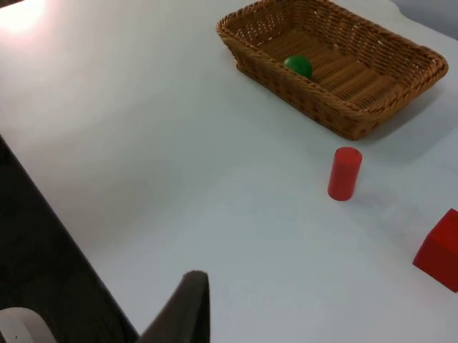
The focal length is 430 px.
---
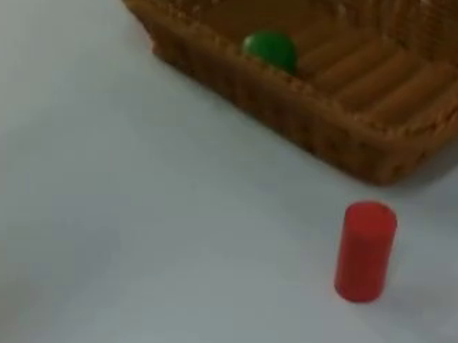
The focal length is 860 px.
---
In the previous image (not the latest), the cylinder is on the right.
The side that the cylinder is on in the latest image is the right.
